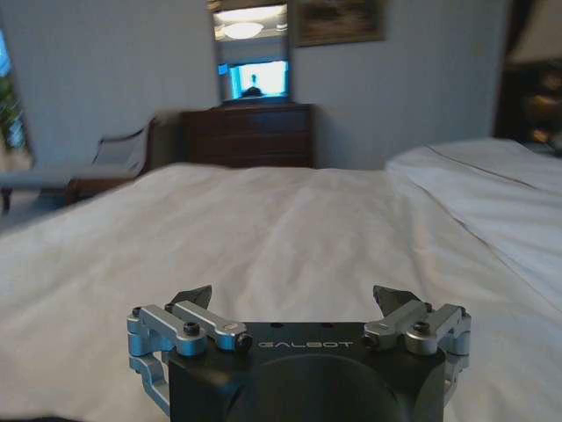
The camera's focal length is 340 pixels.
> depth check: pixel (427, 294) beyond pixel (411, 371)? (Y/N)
Y
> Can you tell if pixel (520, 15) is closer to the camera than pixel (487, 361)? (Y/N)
N
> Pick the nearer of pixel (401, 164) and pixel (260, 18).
Pixel (401, 164)
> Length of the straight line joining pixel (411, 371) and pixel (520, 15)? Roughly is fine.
12 ft
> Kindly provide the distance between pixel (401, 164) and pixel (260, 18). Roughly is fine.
8 ft
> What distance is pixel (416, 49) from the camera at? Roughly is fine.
10 ft
